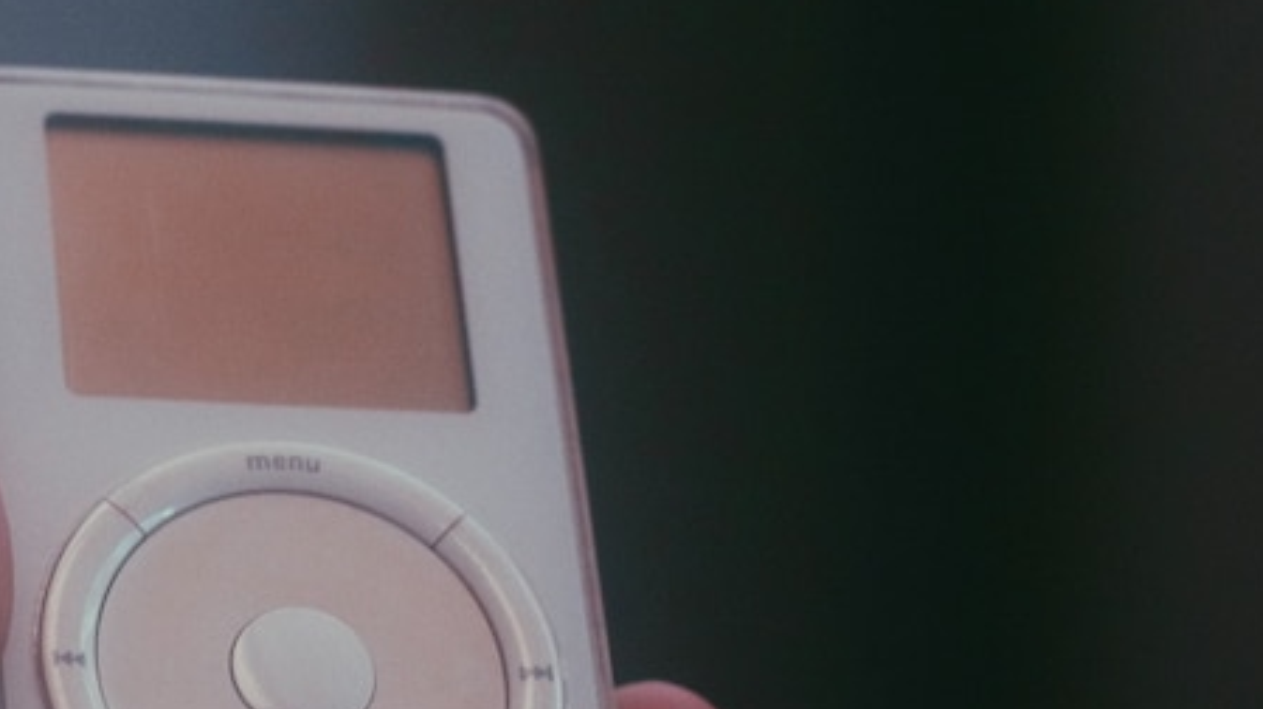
Q: What's the range from the camera to the white plastic body, in mm?
A: about 396 mm
Q: distance from camera to the center button, in mm?
A: about 388 mm
Q: In this picture, how far from the camera is the music player device, in mm?
A: about 395 mm
